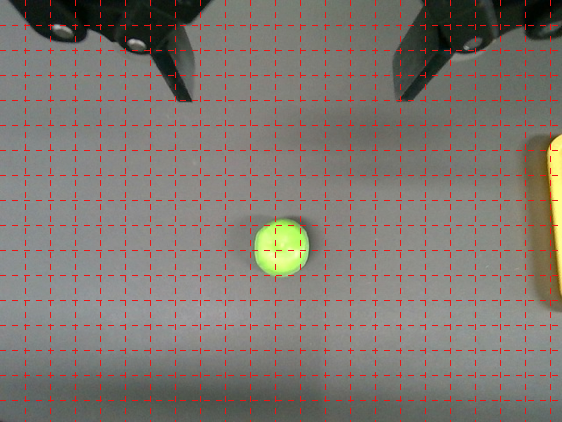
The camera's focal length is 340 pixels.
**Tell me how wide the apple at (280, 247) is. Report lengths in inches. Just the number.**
2.7

